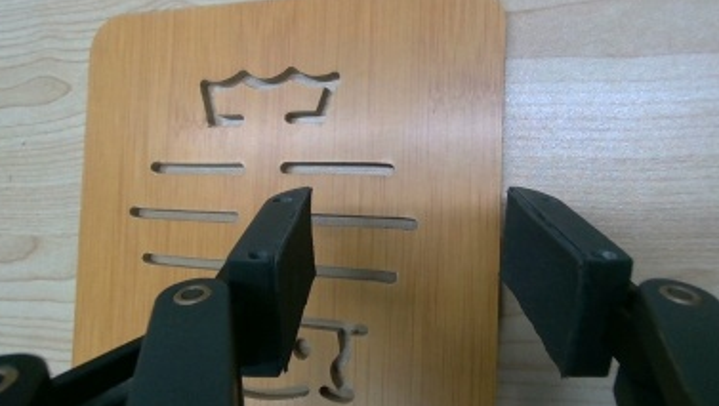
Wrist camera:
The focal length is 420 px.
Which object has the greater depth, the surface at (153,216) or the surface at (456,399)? surface at (153,216)
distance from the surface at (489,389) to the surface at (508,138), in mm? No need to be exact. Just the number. 68
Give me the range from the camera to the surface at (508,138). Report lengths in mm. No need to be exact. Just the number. 111
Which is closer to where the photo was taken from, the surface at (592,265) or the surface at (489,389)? surface at (592,265)
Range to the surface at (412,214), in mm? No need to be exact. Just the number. 117
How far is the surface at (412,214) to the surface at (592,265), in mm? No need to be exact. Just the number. 58
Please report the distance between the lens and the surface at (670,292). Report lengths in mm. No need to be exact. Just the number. 62
